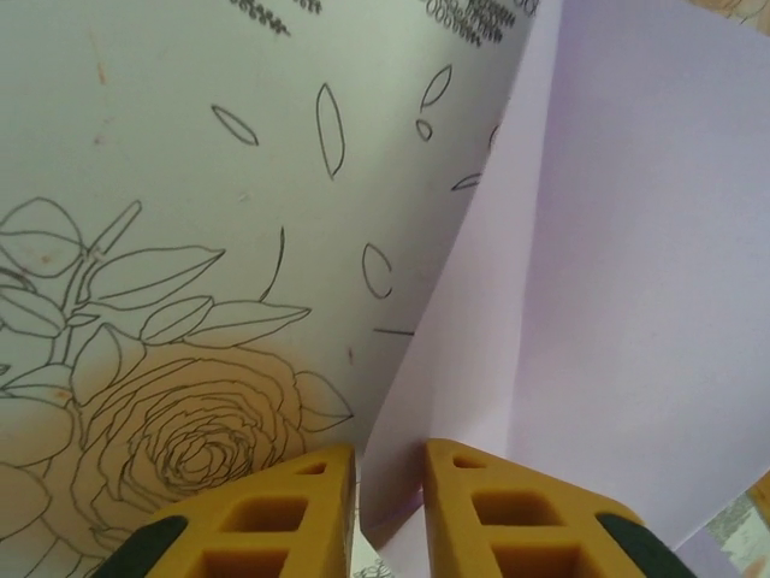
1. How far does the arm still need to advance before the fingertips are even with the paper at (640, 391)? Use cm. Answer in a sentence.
It's 2.8 centimeters.
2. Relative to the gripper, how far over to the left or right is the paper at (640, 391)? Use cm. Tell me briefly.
Maybe 6.4 centimeters right.
